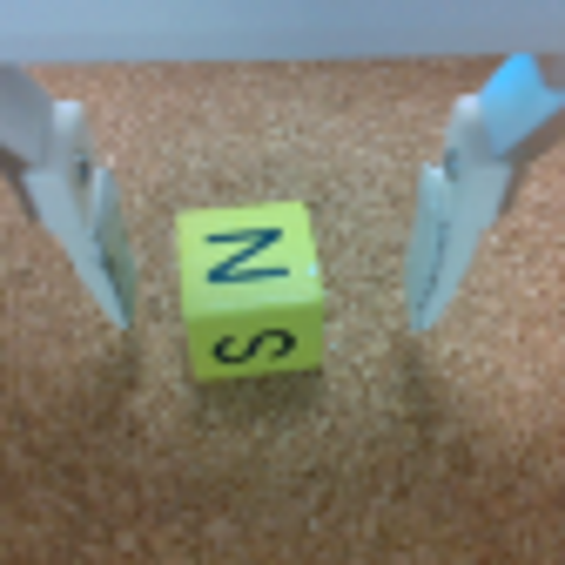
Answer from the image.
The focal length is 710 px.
true distance the surface at (346, 225) to the surface at (534, 380) (cm):
7.4
range to the surface at (346, 225) (cm):
22.8
farthest of the surface at (272, 501) and the surface at (110, 137):
surface at (110, 137)
the surface at (285, 70) depth estimate (cm):
27.0
